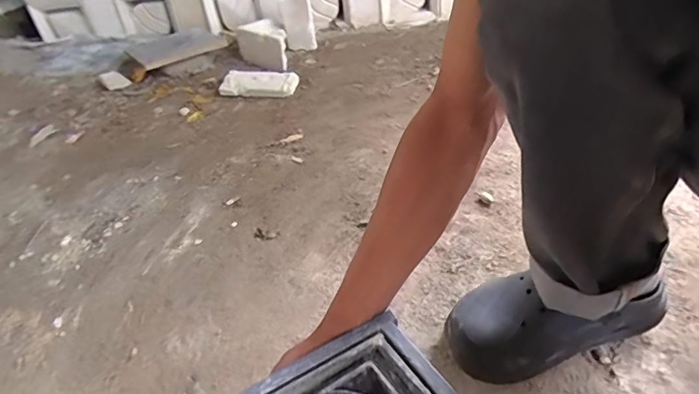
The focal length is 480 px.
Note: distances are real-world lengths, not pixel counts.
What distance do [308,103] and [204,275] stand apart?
0.641 metres

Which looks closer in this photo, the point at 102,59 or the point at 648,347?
the point at 648,347

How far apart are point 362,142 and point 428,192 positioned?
588 millimetres

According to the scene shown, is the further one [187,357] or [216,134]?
[216,134]

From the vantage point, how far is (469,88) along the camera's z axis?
402 mm

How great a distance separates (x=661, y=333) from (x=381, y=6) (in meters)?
1.443

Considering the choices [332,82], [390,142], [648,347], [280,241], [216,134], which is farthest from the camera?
[332,82]

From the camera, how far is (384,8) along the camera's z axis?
1.721m

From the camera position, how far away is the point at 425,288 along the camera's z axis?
68.6 centimetres

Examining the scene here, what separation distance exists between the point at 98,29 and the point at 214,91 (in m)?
0.760

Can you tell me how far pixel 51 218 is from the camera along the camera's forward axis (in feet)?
2.944

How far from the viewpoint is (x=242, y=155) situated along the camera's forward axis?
104.0 centimetres

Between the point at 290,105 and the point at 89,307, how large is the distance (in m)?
0.712

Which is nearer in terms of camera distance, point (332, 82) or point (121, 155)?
point (121, 155)

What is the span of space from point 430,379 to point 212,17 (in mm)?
1733

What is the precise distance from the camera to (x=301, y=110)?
1.219 m

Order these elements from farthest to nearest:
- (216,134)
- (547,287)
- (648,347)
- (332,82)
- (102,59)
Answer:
(102,59)
(332,82)
(216,134)
(648,347)
(547,287)

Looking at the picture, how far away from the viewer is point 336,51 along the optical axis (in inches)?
57.71

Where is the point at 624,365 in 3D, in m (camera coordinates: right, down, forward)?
(0.324, 0.198, 0.560)

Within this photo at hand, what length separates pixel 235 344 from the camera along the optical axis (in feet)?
2.047

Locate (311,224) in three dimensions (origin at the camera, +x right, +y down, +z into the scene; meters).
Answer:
(-0.065, 0.048, 0.819)

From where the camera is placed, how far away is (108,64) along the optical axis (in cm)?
159.7

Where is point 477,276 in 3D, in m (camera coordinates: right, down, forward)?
(0.187, 0.117, 0.697)
